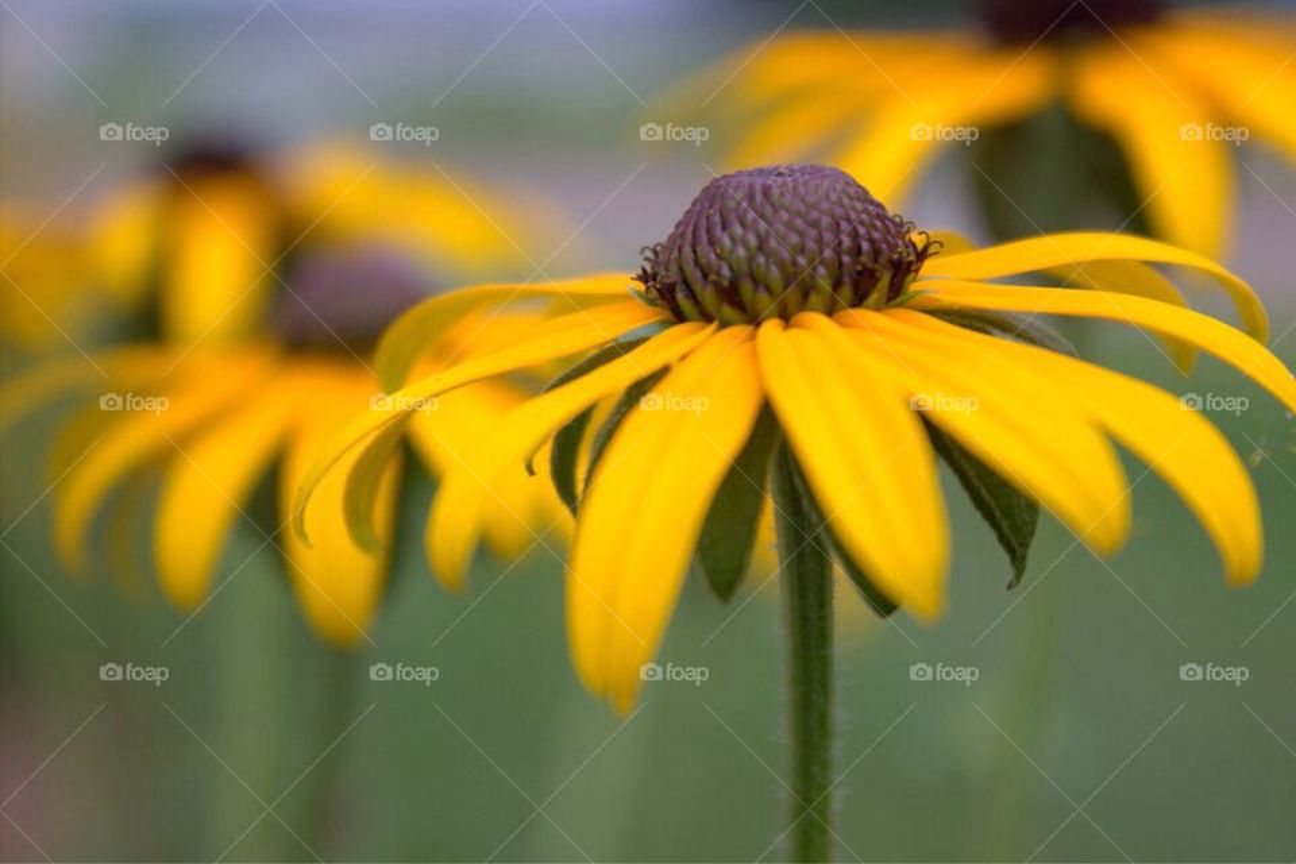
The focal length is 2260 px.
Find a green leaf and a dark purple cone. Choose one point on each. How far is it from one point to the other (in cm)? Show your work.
Green leaf: pixel (737, 510), depth: about 14.2 cm
Dark purple cone: pixel (782, 249), depth: about 15.3 cm
Difference across the image: about 1.8 cm
Depth difference = 15.3 - 14.2 = 1.1 cm
Straight-line distance = sqrt(difference across the image^2 + depth difference^2) = sqrt(1.8^2 + 1.1^2) = 2.1 cm
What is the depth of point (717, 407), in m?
0.138
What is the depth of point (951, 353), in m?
0.141
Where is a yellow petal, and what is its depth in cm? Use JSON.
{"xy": [654, 510], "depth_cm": 13.0}
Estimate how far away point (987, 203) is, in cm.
20.9
